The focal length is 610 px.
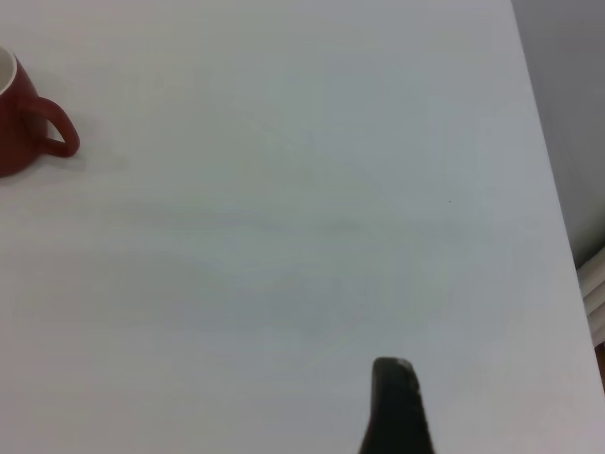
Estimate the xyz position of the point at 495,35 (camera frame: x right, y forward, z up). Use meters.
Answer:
(0.216, 0.693, 0.215)

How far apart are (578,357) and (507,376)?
0.065m

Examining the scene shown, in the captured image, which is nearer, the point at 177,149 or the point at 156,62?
the point at 177,149

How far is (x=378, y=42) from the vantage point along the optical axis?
67.0cm

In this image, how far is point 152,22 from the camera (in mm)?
651

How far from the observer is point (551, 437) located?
1.546 feet

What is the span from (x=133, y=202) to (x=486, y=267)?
31.7cm

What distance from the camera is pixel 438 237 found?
552mm

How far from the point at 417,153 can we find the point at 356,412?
0.858 feet

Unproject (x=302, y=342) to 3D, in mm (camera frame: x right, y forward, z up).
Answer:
(0, 489, -93)

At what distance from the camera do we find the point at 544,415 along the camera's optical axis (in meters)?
0.479

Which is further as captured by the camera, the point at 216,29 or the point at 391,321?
the point at 216,29

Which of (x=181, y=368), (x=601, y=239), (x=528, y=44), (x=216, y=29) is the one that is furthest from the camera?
(x=601, y=239)

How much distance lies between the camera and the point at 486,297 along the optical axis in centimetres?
52.7

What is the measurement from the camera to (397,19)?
69.1cm

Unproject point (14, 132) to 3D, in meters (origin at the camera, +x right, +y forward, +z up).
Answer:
(-0.234, 0.496, 0.077)

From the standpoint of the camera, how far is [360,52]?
0.659m

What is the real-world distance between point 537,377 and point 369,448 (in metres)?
0.448

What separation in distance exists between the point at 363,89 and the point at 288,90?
3.07 inches

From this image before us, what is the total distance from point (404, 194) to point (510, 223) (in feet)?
0.329

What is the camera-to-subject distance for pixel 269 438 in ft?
1.475

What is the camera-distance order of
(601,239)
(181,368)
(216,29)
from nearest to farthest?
1. (181,368)
2. (216,29)
3. (601,239)

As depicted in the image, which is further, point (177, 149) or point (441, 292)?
point (177, 149)
